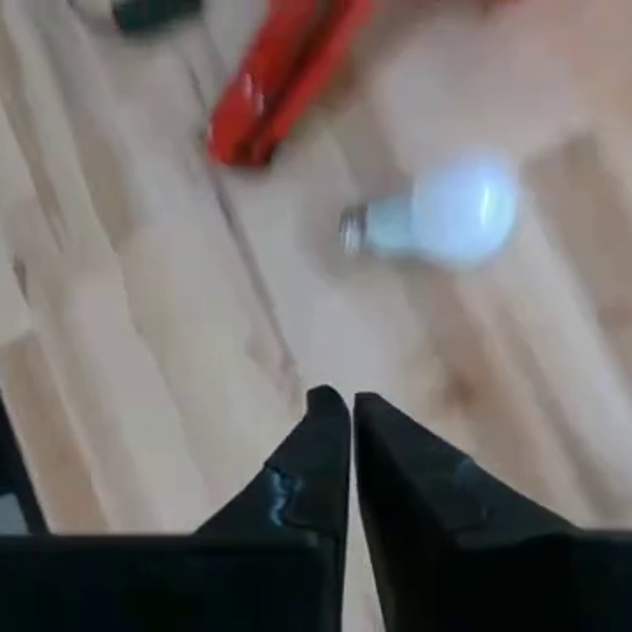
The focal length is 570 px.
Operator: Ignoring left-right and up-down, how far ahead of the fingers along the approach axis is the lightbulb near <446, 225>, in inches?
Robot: Approx. 7.3 in.
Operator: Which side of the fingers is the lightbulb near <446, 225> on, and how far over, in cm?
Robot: Best guess: 6.4 cm to the right.
